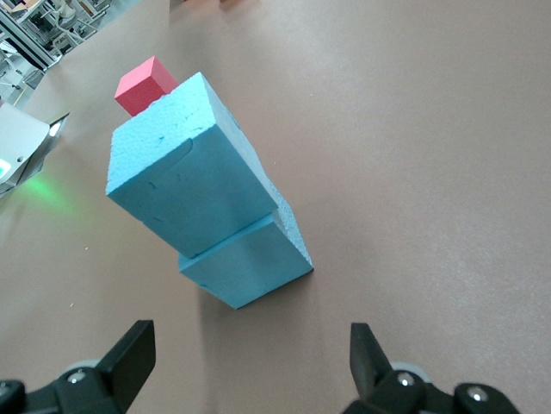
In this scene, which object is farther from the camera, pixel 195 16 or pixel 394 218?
pixel 195 16

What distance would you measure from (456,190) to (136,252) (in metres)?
0.278

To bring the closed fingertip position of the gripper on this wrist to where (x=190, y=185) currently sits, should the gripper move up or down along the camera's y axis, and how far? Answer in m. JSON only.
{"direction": "up", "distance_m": 0.070}

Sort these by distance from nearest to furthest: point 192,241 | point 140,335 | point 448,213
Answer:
point 140,335 → point 192,241 → point 448,213

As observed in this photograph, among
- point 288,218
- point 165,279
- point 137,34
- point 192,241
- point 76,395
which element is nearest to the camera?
point 76,395

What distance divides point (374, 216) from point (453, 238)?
51 millimetres

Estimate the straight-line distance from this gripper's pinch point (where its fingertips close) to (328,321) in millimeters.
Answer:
54

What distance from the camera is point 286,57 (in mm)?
415

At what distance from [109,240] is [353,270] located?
0.269 meters

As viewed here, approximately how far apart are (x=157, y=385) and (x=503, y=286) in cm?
21.9

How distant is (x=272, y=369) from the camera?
7.71 inches

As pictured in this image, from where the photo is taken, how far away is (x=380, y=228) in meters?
0.218

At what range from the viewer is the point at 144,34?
81.1cm

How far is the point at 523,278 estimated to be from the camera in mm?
165

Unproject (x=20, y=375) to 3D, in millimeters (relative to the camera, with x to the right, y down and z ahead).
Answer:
(-227, 147, 292)

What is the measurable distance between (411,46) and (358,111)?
0.301 feet

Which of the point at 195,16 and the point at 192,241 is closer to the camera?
the point at 192,241

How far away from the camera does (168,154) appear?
0.140 m

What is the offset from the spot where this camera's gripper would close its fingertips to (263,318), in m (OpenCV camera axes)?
(0.001, 0.012, 0.054)

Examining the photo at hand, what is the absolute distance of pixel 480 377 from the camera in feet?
0.493

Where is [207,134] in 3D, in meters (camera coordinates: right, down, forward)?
(-0.029, -0.031, 0.139)

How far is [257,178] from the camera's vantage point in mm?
164

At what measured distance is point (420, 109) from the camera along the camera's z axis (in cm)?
26.3

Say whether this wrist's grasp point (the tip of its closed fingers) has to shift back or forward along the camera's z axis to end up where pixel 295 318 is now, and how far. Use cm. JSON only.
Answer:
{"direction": "forward", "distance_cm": 4.4}

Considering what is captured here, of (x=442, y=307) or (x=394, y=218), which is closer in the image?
(x=442, y=307)

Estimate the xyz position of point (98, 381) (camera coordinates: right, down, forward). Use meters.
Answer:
(-0.057, 0.055, 0.105)

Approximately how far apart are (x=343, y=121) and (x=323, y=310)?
6.73 inches
